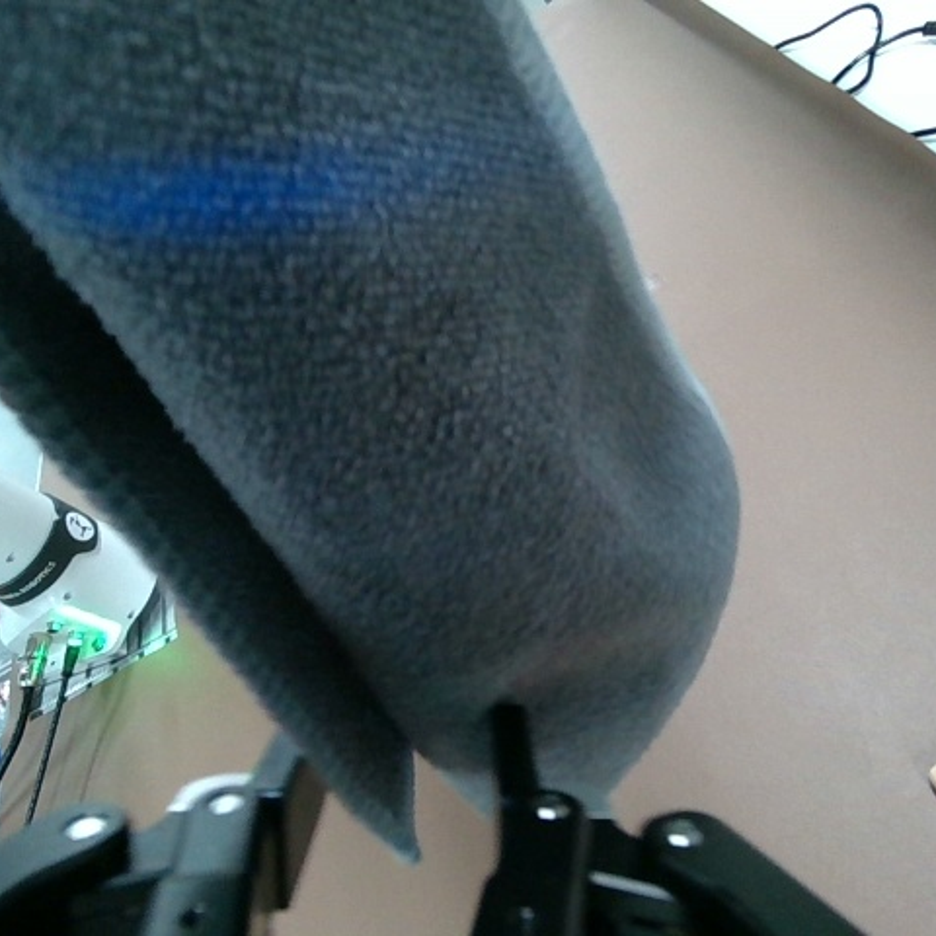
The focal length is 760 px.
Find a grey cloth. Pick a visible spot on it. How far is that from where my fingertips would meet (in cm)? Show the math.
Where the fingertips would meet: at (409, 745), depth ≈ 16.4 cm
Grey cloth: at (320, 351), depth ≈ 9.9 cm
Forward = object depth − fingertip depth = 9.9 − 16.4 = -6.5 cm
Right of the fingertips ≈ -0.7 cm
Down from the fingertips ≈ -7.5 cm
Straight-line distance = √(forward² + right² + down²) = √((-6.5)² + (-0.7)² + (-7.5)²) = 9.9 cm
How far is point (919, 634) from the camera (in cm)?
50.5
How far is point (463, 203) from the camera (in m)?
0.099
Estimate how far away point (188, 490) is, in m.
0.104
